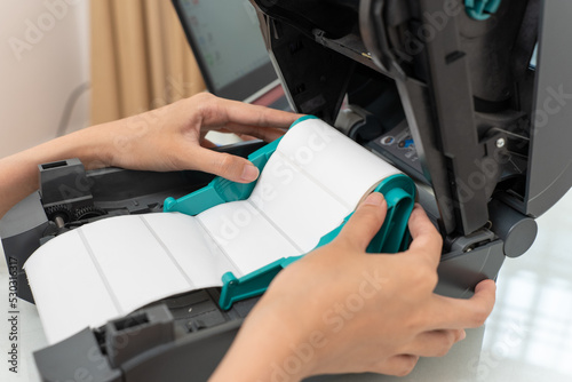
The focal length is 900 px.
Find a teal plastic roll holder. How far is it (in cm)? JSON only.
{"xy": [267, 273], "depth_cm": 56.9}
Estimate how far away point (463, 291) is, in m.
0.593
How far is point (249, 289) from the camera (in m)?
0.569
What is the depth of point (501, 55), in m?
0.562
